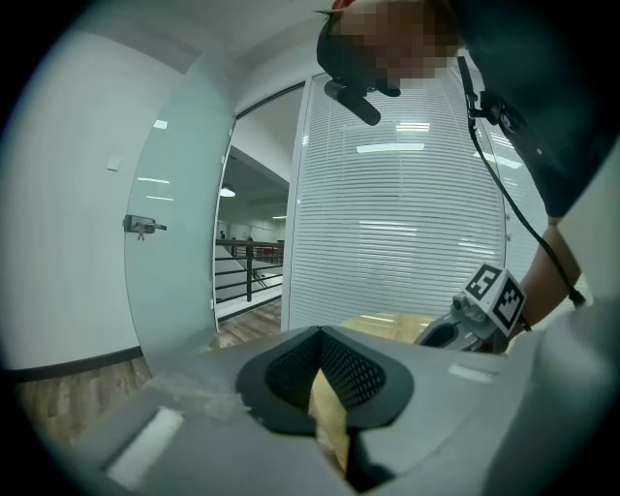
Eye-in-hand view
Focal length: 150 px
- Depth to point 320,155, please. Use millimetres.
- Around 748 mm.
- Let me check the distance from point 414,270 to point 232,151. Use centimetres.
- Around 218.9 cm.
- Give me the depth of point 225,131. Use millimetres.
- Around 1051 mm.
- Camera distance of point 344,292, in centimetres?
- Around 69.8 cm.
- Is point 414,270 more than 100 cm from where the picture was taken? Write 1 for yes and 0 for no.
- 0
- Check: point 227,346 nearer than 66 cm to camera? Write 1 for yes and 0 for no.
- 0
